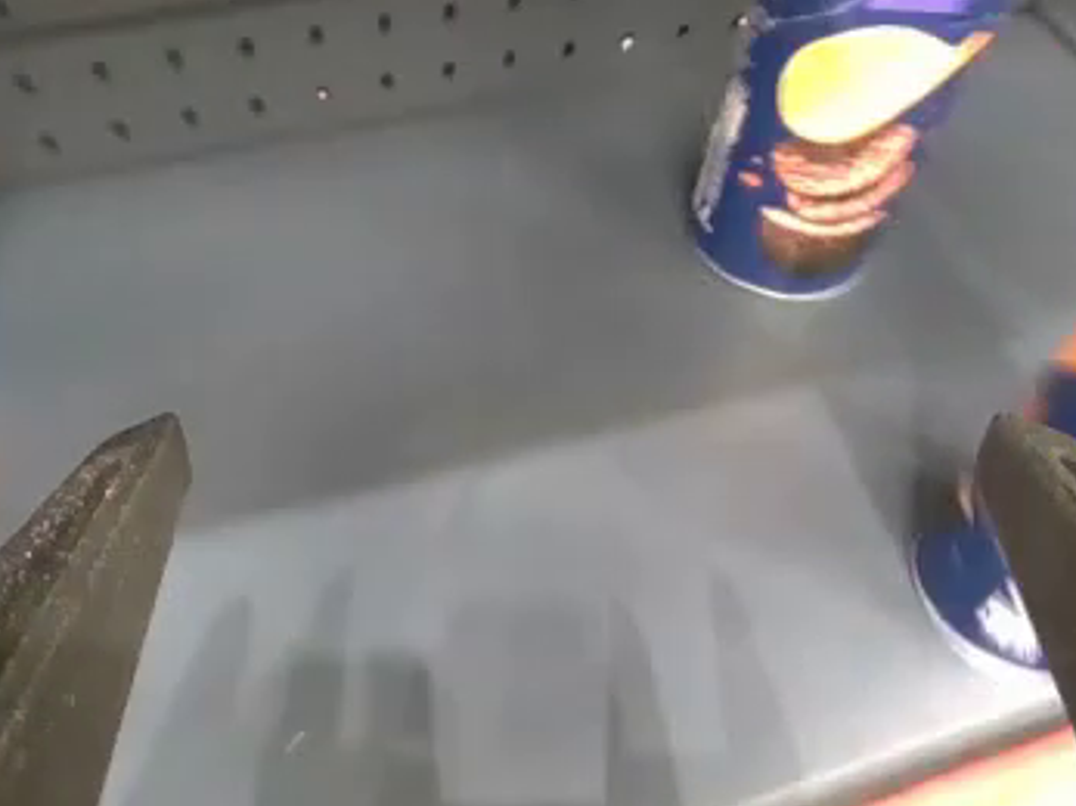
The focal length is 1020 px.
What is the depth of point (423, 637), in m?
0.27
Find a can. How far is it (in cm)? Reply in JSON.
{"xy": [879, 13], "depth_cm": 26.9}
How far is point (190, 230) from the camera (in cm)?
35.0
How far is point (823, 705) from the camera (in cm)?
27.1
